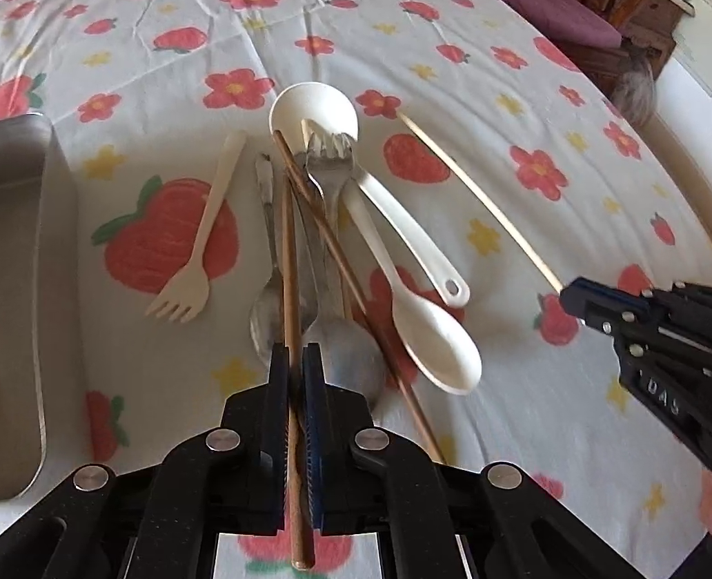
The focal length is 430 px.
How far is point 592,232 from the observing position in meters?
0.289

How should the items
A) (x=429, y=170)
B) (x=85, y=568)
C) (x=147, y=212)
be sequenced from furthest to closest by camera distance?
(x=429, y=170) > (x=147, y=212) > (x=85, y=568)

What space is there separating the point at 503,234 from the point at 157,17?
378 millimetres

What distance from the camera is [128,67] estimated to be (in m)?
0.280

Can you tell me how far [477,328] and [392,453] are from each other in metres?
0.161

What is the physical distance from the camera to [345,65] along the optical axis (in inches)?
12.78

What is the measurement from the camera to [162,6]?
338 millimetres

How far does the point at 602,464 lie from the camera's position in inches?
8.08

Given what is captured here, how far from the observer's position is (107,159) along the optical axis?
23.3 cm

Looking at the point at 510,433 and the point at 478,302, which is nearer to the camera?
the point at 510,433

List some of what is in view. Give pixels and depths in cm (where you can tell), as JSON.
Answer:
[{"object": "metal fork", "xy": [328, 165], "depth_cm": 23.3}, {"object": "dark brown chopstick", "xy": [289, 264]}, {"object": "metal spoon", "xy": [345, 354], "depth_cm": 19.1}, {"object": "white spoon", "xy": [434, 333], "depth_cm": 21.6}, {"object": "pale wooden fork", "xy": [194, 257], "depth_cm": 21.1}, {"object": "white ladle", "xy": [313, 112], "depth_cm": 26.2}]

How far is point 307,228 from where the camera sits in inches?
8.96

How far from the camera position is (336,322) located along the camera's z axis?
0.662 feet

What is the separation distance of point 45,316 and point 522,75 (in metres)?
0.458

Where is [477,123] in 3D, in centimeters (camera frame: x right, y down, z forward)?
(10.3, -13.3, 32.0)

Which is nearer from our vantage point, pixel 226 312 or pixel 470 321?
pixel 226 312

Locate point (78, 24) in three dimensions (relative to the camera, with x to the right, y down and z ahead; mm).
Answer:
(-280, -274, 306)

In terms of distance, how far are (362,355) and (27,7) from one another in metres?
0.561
